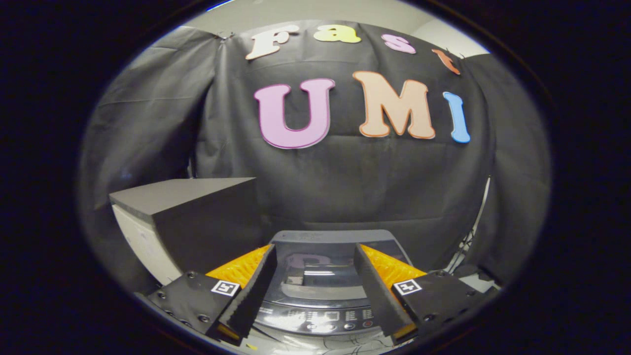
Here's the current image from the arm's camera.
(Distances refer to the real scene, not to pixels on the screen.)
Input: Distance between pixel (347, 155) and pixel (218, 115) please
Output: The distance is about 0.557 metres.
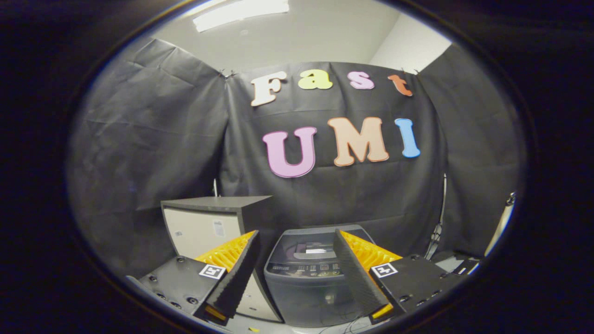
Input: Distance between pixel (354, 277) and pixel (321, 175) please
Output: The distance is about 0.721 metres.
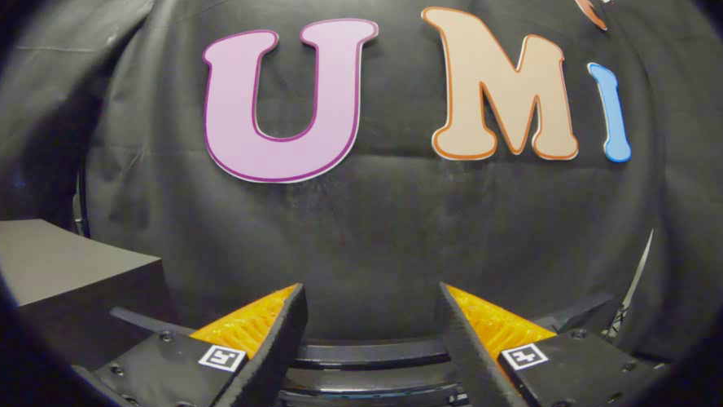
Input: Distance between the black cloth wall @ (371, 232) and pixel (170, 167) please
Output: The distance is about 0.368 metres.
